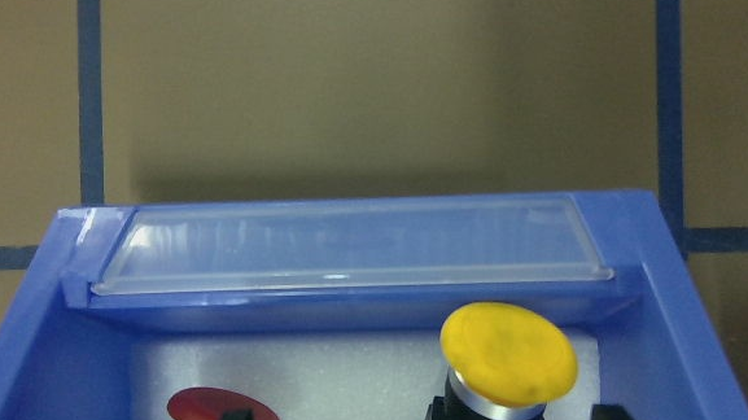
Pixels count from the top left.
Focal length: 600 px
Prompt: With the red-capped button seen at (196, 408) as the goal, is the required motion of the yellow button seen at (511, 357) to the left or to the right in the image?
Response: Left.

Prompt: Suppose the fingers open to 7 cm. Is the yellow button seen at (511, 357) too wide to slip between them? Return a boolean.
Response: False

